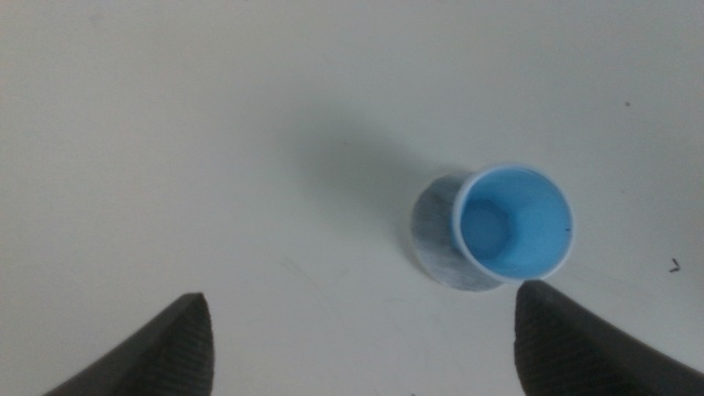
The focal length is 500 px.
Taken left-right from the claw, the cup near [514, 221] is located 11 centimeters right.
